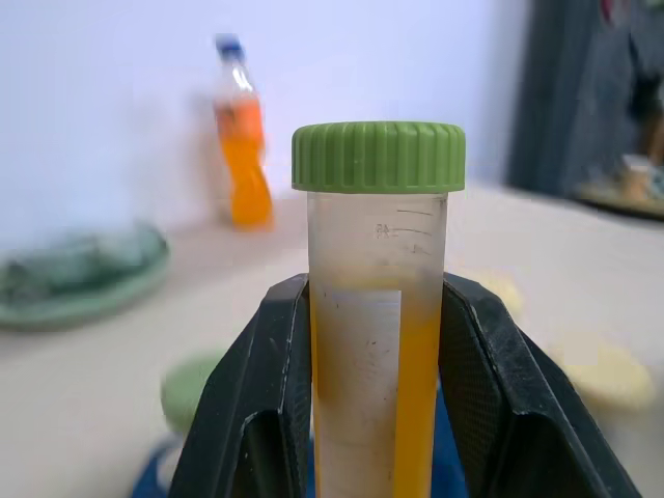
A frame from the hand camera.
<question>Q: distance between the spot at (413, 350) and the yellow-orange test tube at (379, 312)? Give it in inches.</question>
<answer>0.4</answer>
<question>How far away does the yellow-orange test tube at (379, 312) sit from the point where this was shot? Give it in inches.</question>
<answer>3.1</answer>
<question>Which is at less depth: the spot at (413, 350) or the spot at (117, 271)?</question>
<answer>spot at (413, 350)</answer>
